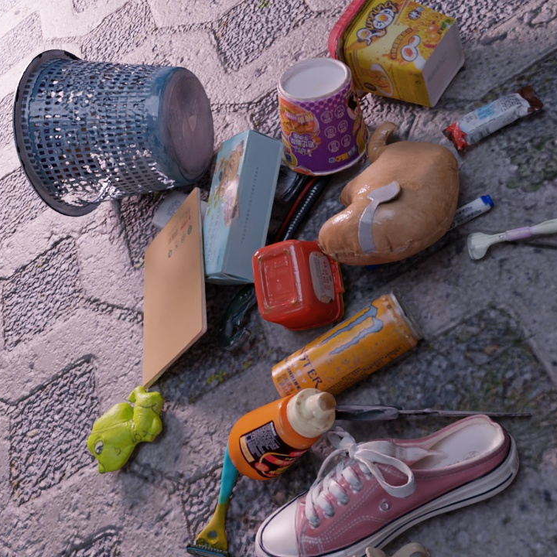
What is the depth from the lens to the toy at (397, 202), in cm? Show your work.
Opposite edges: (431, 142), (364, 265)
Physical span across the view ≈ 14.7 cm
Span in the image = √((431 − 364)² + (265 − 142)²) = 140 px
Focal length ≈ 710 px
Distance from the camera = focal length × physical span ÷ span in the image = 710 × 14.7 ÷ 140 = 74.5 cm
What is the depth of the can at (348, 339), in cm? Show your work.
Opposite edges: (279, 396), (406, 313)
Physical span across the view ≈ 14.8 cm
Span in the image = √((406 − 279)² + (396 − 313)²) = 152 px
Distance from the camera = focal length × physical span ÷ span in the image = 710 × 14.8 ÷ 152 = 69.1 cm
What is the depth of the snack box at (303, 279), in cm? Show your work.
Opposite edges: (253, 285), (343, 285)
Physical span across the view ≈ 9.3 cm
Span in the image = 343 − 253 = 90 px
Distance from the camera = focal length × physical span ÷ span in the image = 710 × 9.3 ÷ 90 = 73.4 cm
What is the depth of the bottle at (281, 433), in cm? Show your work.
Opposite edges: (239, 472), (324, 391)
Physical span across the view ≈ 10.8 cm
Span in the image = √((324 − 239)² + (472 − 391)²) = 117 px
Distance from the camera = focal length × physical span ÷ span in the image = 710 × 10.8 ÷ 117 = 65.5 cm
